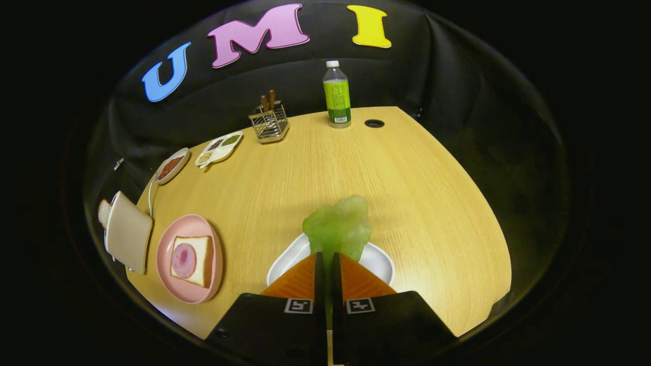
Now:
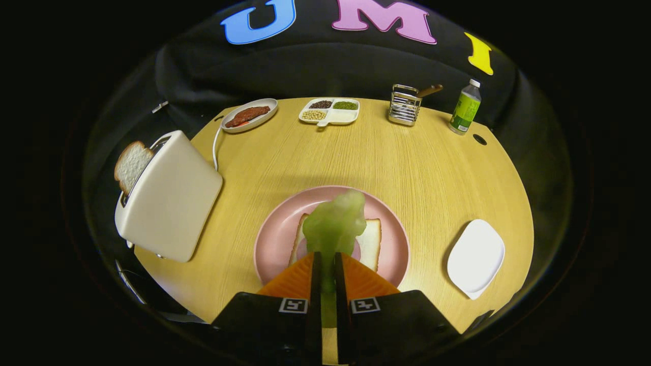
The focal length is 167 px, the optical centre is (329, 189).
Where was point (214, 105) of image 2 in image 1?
[155, 158]
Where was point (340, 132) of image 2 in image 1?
[220, 168]
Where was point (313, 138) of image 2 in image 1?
[202, 178]
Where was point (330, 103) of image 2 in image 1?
[221, 142]
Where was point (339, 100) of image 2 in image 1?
[229, 136]
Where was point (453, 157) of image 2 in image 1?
[316, 157]
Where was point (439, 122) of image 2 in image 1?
[320, 124]
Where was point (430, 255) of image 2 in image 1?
[254, 269]
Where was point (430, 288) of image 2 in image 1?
hidden
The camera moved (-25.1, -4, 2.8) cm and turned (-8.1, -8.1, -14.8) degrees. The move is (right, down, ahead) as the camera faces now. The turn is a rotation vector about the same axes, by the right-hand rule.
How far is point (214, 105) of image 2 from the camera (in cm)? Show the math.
Match in image 1: (155, 158)
Lens distortion: too large to triangulate
Depth by eye ~ 59.0 cm
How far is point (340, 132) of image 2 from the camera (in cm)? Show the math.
Match in image 1: (220, 168)
Lens distortion: too large to triangulate
Depth by eye ~ 39.0 cm
